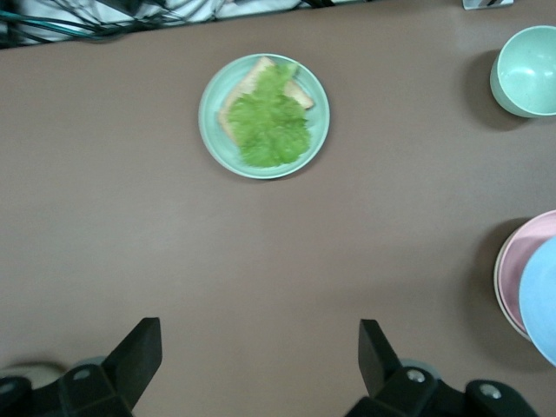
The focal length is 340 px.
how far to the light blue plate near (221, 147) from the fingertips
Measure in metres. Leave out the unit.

0.398

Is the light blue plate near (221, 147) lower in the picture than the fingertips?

no

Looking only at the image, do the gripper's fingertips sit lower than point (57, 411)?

no

